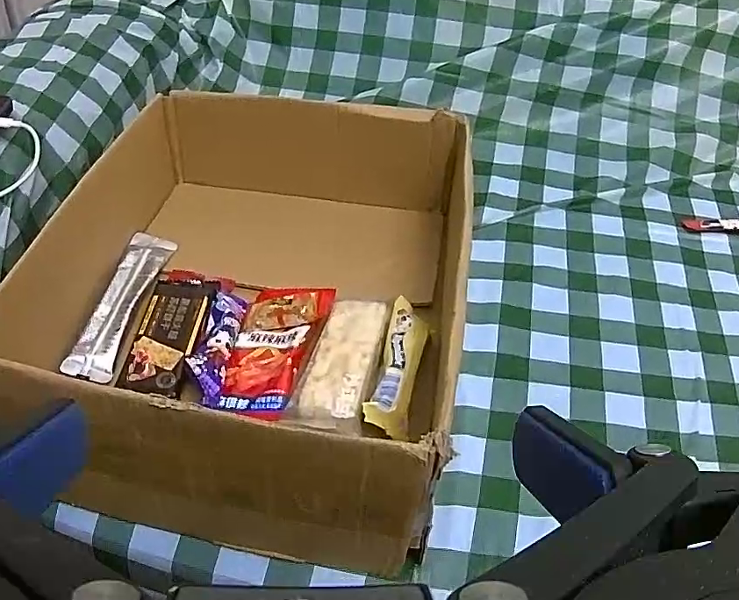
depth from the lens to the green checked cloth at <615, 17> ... 67.9 cm.
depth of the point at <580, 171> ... 68.7 cm.
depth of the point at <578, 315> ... 54.1 cm.
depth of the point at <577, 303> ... 55.0 cm.
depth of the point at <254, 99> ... 55.4 cm.
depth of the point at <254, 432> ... 30.6 cm.
